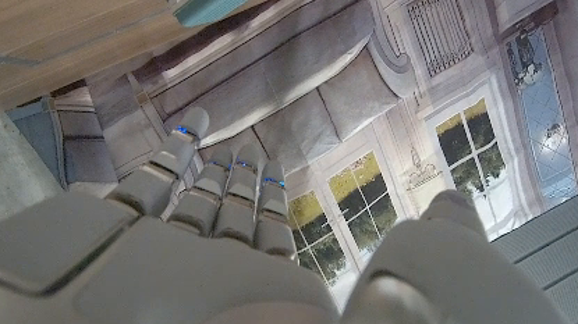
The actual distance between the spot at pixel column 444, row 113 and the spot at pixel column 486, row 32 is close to 0.220 m.
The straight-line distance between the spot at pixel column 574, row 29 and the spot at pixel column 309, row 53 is 0.739 m.
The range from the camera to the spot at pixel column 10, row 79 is 0.471 m.
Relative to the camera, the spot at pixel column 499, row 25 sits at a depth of 0.843 m.
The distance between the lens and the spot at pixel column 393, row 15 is 0.794 m.
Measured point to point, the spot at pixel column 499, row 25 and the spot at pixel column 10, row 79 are 1.081 m apart.
